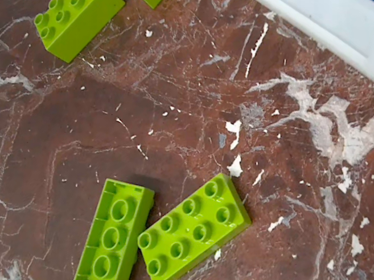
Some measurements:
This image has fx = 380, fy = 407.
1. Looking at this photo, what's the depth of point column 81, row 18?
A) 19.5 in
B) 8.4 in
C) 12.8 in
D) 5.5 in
C)
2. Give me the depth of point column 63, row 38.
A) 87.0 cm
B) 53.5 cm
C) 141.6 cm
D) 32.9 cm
D)
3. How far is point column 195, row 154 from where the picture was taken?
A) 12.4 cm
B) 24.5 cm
B)
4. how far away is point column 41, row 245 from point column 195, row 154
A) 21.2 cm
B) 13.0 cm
B)
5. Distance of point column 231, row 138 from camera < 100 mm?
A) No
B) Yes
A)
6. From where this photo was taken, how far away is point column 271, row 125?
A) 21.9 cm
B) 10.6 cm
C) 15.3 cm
A)
